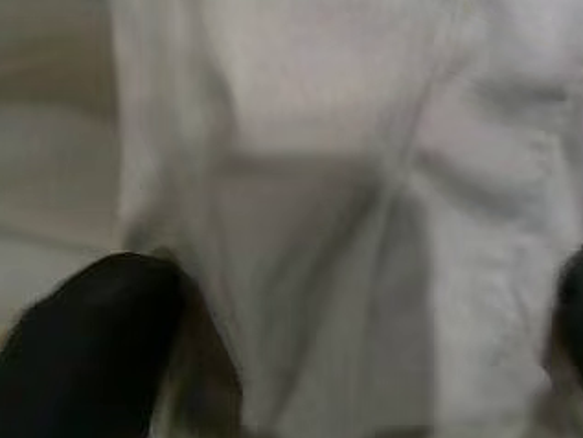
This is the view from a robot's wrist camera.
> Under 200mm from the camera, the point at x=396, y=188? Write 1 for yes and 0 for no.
1
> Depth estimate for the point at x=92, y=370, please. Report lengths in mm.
About 74mm from the camera.
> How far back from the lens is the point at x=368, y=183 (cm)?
8.6cm or so.
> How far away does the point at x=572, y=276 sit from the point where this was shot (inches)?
It's 3.8in away.
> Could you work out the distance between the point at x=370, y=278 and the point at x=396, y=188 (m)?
Somewhere around 0.011m.
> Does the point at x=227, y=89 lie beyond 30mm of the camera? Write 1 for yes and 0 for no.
1
